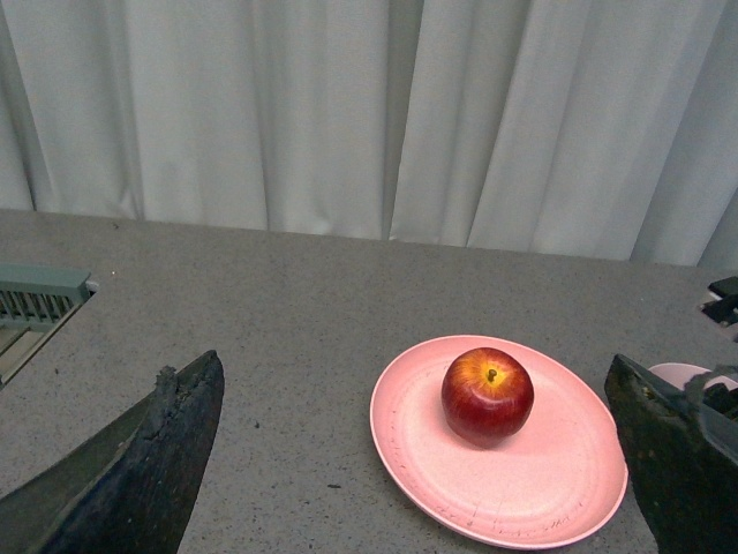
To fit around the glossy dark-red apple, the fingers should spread 8cm.
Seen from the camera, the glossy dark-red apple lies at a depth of 38cm.
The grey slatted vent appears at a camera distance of 60cm.
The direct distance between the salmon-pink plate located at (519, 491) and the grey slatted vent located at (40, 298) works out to 62cm.
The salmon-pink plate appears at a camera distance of 38cm.
